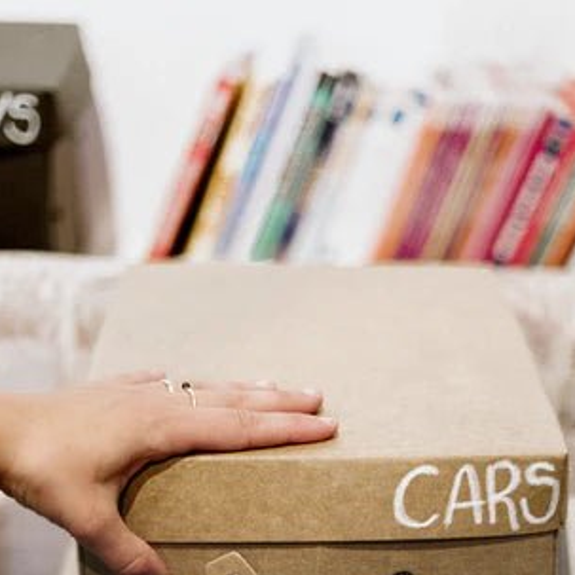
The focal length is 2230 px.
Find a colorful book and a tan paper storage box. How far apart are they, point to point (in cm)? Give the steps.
Colorful book: at (268, 156), depth ≈ 159.1 cm
Tan paper storage box: at (342, 537), depth ≈ 116.7 cm
Gap across the image ≈ 27.8 cm
Depth gap = 159.1 - 116.7 = 42.4 cm
Straight-line distance = sqrt(gap across the image^2 + depth gap^2) = sqrt(27.8^2 + 42.4^2) = 50.7 cm
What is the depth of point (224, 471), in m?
1.156
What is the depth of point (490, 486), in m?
1.158
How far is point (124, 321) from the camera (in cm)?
134.2
